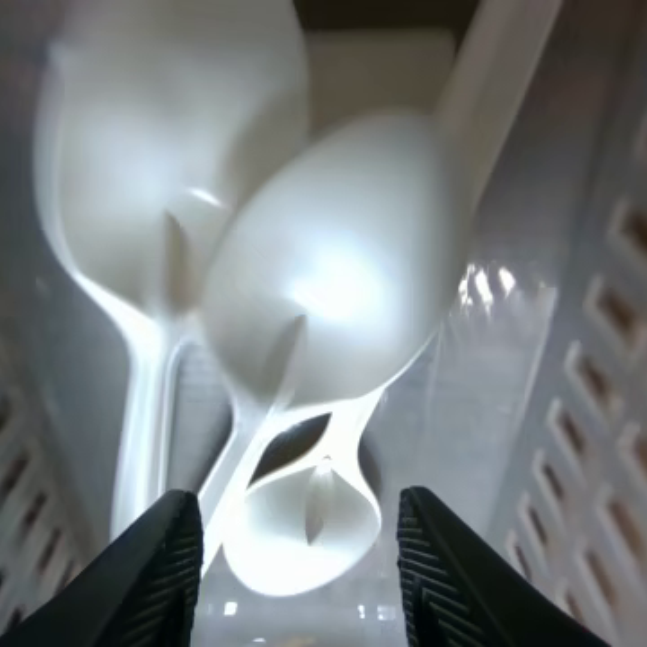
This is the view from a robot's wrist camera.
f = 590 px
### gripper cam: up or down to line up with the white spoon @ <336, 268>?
Up.

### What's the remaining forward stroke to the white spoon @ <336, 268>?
0.016m.

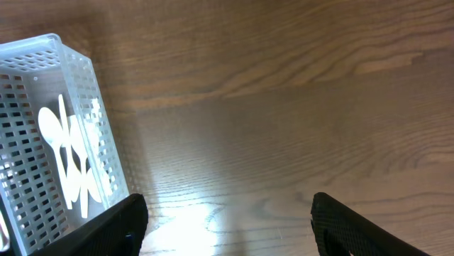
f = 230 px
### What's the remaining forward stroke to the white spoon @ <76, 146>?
0.239m.

